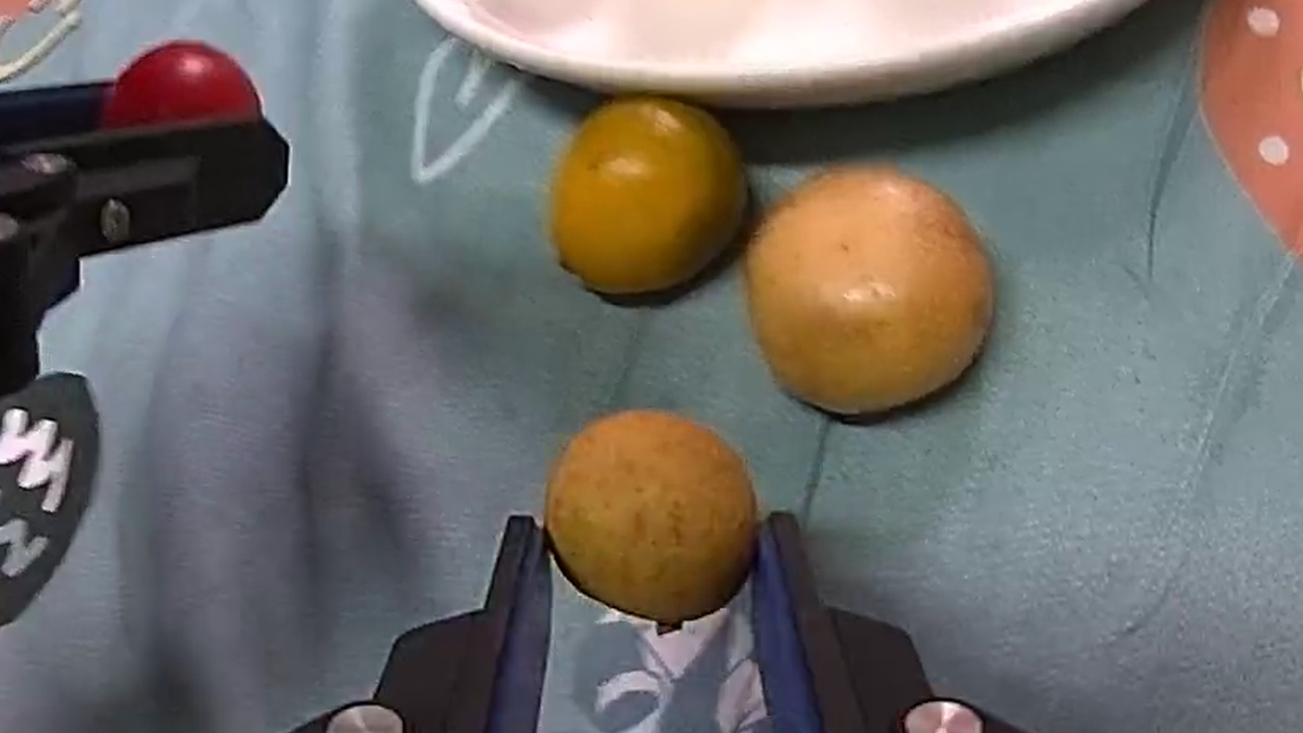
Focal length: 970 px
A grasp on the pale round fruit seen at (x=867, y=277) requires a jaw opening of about 44 millimeters.
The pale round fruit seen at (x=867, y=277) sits 163 millimeters from the camera.
